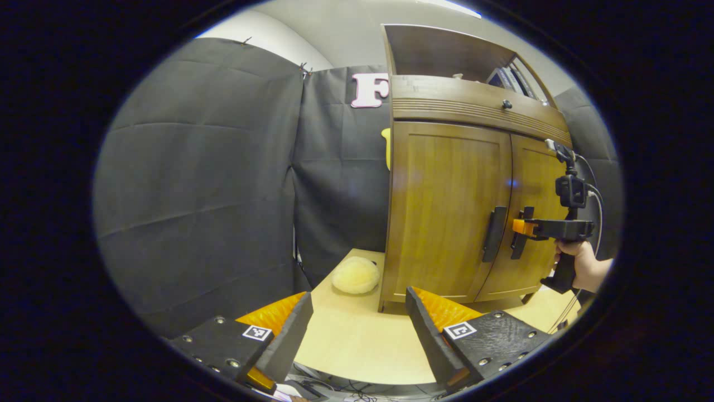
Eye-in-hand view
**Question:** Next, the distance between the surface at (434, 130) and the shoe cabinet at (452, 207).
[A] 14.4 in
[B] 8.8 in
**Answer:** [B]

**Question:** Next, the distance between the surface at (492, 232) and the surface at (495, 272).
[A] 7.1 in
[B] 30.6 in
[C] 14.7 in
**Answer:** [A]

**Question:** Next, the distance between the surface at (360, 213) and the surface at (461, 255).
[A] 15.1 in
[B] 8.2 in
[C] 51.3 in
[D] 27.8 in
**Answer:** [D]

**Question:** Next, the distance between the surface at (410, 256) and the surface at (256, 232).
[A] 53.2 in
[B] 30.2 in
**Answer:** [B]

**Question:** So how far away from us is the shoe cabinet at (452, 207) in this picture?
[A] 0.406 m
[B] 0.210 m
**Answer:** [A]

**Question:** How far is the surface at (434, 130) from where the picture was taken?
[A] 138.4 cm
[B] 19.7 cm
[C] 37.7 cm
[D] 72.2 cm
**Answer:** [C]

